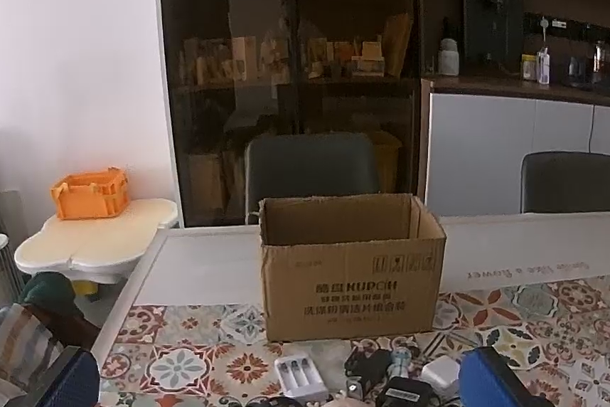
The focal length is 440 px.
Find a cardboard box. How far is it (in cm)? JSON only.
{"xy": [345, 267], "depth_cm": 51.7}
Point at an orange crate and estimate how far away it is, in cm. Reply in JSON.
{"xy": [84, 196], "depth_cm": 162.0}
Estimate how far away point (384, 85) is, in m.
1.422
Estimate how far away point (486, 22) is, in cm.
144.7
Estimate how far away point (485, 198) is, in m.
1.363
